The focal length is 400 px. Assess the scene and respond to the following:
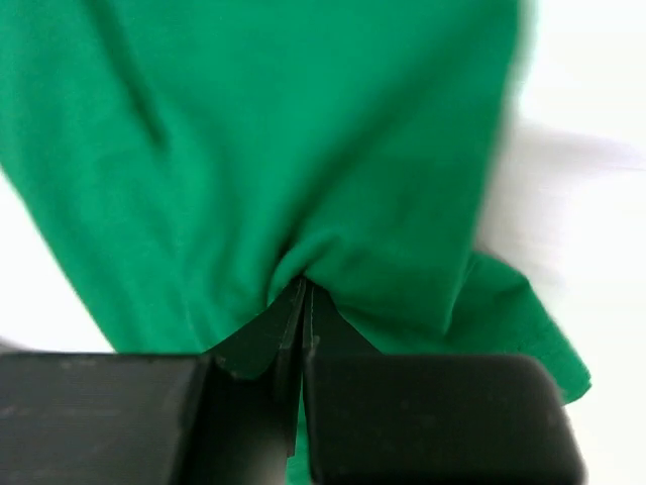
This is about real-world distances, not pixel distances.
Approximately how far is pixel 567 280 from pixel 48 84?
0.642 feet

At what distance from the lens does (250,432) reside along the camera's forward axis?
2.28 inches

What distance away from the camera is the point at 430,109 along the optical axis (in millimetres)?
111

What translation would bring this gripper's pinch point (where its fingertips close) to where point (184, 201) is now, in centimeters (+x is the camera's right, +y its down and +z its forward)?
(-4.7, -3.5, 0.3)

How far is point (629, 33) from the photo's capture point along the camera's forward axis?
0.090 m

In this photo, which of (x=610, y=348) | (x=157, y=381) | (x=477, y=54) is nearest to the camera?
(x=157, y=381)

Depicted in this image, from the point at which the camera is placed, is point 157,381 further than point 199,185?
No

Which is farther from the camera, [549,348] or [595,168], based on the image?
[549,348]

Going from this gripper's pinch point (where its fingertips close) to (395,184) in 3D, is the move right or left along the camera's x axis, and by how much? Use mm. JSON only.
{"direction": "right", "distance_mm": 29}

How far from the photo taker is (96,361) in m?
0.035

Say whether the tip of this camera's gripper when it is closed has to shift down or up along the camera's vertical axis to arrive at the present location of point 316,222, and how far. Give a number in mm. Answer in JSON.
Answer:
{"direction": "up", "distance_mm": 25}

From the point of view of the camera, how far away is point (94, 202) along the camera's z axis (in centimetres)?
17.0

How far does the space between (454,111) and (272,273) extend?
8.4 centimetres

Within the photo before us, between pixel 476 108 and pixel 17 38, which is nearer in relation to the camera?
pixel 476 108

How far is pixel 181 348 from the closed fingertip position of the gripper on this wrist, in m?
0.078

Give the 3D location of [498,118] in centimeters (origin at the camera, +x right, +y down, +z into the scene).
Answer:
(4.8, -3.5, 10.7)

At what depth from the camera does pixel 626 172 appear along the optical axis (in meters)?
0.101

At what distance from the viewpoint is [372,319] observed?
0.140m

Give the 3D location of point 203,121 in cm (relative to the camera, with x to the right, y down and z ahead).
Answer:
(-4.2, -4.4, 13.7)

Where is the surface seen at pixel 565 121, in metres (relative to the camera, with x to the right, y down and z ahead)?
(0.063, -0.033, 0.101)

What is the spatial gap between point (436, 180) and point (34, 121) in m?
0.158

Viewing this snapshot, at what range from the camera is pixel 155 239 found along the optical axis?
167mm

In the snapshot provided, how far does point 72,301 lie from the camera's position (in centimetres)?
20.9

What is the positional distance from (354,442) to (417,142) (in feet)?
0.327

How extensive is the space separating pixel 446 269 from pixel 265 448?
80 millimetres

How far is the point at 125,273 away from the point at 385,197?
128mm

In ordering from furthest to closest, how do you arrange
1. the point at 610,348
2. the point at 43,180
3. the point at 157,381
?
the point at 43,180, the point at 610,348, the point at 157,381
